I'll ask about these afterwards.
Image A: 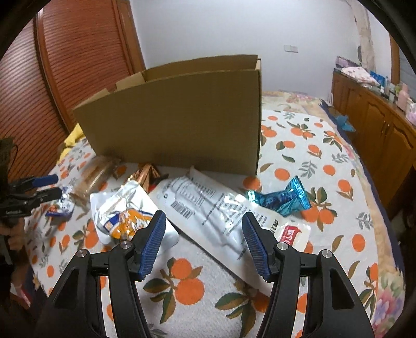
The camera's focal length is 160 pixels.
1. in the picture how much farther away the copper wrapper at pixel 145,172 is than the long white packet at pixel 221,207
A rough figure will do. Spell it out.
fifty-one millimetres
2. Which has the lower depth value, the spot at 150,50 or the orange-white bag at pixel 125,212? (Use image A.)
the orange-white bag at pixel 125,212
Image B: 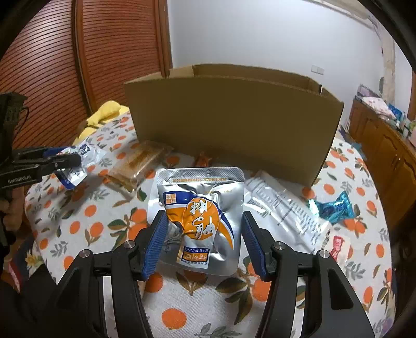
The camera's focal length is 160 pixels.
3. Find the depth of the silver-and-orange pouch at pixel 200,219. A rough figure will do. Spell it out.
one hundred seven millimetres
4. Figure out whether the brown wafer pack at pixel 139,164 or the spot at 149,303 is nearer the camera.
the spot at 149,303
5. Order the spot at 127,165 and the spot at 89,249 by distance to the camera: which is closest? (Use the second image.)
the spot at 89,249
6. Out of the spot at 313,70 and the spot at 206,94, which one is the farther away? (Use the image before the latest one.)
the spot at 313,70
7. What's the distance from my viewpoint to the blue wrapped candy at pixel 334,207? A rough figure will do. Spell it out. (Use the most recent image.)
one hundred thirty-eight millimetres
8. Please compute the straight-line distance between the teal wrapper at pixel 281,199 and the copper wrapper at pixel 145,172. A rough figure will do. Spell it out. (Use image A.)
one hundred sixty-two millimetres
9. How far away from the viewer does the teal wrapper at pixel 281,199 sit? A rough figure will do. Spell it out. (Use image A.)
one hundred forty millimetres
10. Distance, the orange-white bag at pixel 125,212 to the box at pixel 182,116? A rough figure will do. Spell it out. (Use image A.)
one hundred seventeen millimetres
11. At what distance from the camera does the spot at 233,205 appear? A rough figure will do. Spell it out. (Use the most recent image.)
one hundred fifteen millimetres
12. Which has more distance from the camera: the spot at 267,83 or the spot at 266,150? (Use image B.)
the spot at 266,150
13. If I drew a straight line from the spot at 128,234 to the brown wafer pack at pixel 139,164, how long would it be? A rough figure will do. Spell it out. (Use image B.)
one hundred millimetres
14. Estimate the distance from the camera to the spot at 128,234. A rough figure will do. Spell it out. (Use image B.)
one hundred fifty-two millimetres
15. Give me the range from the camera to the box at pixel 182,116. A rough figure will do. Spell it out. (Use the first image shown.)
one hundred fifty-eight millimetres
